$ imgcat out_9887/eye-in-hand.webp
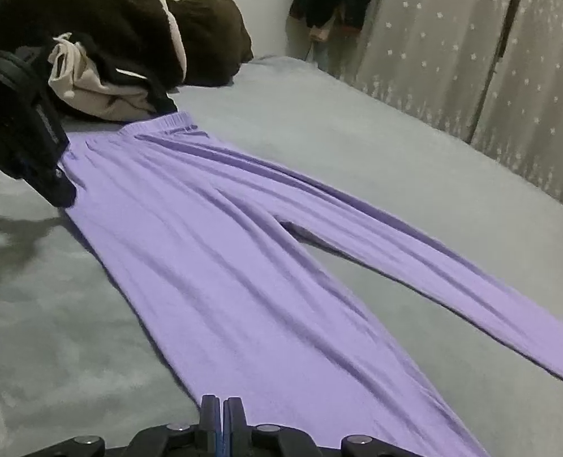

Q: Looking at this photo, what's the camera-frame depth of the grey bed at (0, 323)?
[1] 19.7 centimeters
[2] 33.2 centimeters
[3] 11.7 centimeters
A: [1]
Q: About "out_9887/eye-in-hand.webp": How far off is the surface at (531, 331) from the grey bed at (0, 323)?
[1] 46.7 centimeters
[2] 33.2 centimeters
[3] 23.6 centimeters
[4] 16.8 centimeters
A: [1]
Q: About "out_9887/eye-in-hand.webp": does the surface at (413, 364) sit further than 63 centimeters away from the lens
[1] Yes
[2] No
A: [2]
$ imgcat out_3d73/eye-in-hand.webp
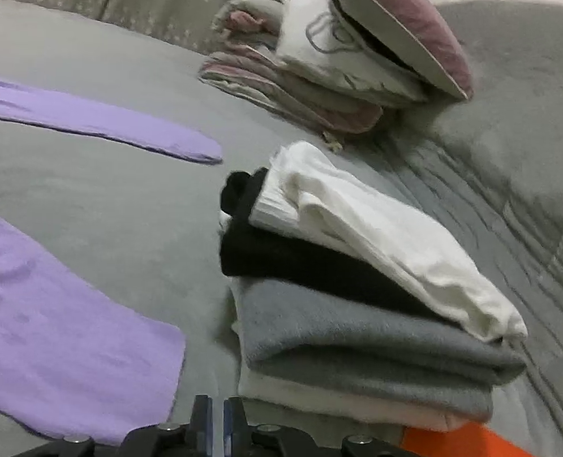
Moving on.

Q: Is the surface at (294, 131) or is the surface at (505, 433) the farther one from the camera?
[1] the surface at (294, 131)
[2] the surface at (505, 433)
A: [1]
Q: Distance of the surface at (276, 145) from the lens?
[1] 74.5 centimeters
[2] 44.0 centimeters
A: [1]
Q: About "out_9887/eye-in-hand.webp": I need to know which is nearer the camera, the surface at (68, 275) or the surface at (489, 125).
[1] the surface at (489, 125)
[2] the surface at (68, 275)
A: [2]
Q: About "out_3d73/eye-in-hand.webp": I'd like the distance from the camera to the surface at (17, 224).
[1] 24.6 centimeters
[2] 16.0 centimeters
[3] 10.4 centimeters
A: [1]
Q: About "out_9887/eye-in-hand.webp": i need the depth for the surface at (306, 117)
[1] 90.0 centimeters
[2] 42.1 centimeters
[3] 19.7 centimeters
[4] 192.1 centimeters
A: [1]
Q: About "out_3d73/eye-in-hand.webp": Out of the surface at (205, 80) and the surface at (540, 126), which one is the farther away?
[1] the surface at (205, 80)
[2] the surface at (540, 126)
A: [1]
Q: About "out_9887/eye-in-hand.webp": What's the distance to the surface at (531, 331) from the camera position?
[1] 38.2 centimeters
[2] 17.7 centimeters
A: [1]
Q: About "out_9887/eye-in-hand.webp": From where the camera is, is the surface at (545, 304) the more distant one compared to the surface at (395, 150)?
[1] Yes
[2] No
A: [2]
